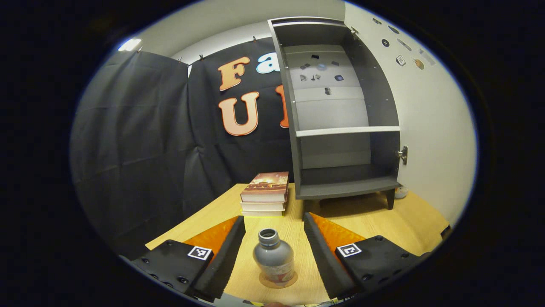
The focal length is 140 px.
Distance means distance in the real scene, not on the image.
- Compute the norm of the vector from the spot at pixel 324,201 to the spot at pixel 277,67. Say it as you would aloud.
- thirty-six inches
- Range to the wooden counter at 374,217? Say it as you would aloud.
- twelve inches
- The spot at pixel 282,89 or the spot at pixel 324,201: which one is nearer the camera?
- the spot at pixel 324,201
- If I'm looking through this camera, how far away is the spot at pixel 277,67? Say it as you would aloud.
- twenty-eight inches
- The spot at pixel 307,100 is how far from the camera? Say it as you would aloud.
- twenty-three inches
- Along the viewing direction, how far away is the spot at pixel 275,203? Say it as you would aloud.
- eighteen inches
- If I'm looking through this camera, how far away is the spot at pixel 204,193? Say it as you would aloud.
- thirty-six inches
